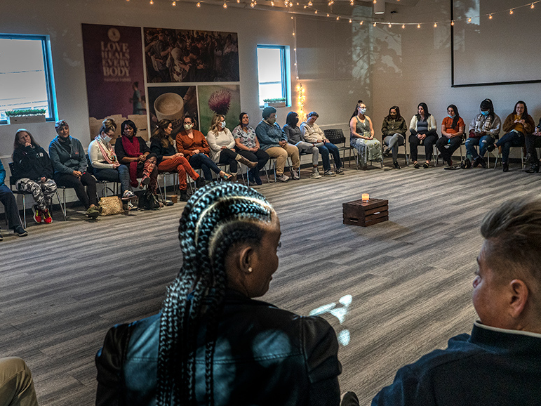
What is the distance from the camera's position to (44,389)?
2831mm

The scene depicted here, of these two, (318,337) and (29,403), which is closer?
(318,337)

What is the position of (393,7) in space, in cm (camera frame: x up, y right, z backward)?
(434, 275, -1222)

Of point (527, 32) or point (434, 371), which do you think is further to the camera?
point (527, 32)

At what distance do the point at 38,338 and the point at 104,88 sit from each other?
581 centimetres

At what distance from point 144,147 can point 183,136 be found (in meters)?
0.70

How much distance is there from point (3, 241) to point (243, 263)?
19.4 ft

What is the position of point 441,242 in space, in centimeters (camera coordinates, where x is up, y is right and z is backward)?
(-37, 160, -520)

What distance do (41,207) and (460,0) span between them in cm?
888

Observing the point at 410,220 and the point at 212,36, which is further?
the point at 212,36

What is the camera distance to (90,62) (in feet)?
27.6

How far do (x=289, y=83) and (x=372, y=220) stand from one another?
19.6 ft

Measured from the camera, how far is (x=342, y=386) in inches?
105

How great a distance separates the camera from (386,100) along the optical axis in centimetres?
1286

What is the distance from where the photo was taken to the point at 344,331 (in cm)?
332

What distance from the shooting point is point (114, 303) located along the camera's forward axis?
4.00 m

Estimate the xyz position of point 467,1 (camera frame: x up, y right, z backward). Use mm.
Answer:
(4050, 3960, -11009)

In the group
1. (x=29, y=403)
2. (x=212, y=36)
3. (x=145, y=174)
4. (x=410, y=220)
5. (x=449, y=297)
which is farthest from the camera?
(x=212, y=36)

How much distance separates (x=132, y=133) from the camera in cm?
820

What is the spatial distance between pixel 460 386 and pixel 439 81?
1163 centimetres

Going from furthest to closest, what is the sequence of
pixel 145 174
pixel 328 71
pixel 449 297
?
pixel 328 71, pixel 145 174, pixel 449 297

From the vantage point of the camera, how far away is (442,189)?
8.13m

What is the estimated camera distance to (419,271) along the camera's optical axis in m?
4.37
